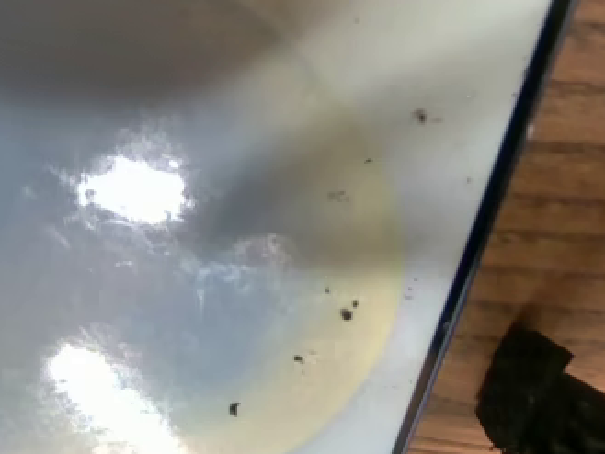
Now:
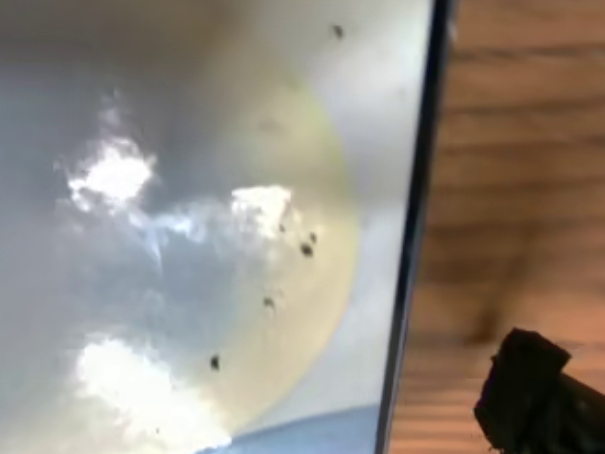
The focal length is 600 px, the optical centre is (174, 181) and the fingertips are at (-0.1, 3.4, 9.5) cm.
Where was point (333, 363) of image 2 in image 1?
[349, 424]
